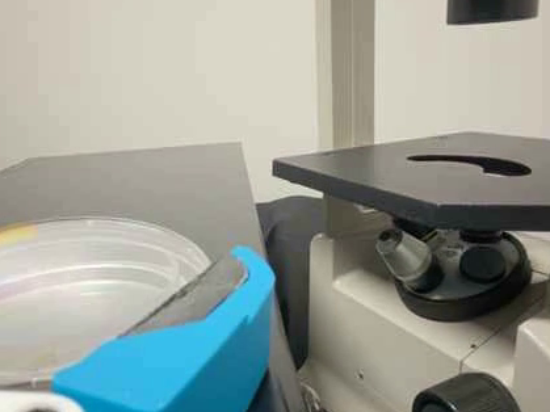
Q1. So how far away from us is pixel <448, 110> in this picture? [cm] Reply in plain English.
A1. Along the camera's viewing axis, pixel <448, 110> is 95.5 cm out.

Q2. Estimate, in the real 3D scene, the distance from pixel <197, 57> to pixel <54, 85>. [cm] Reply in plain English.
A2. Going straight from pixel <197, 57> to pixel <54, 85> covers 23.9 cm.

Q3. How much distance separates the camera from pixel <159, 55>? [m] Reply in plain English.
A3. The distance between the lens and pixel <159, 55> is 0.936 m.

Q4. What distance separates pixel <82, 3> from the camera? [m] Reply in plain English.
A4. The z-distance from the camera to pixel <82, 3> is 0.909 m.

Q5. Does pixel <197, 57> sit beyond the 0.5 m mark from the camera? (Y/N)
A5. Y

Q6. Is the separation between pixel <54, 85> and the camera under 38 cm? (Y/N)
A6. N

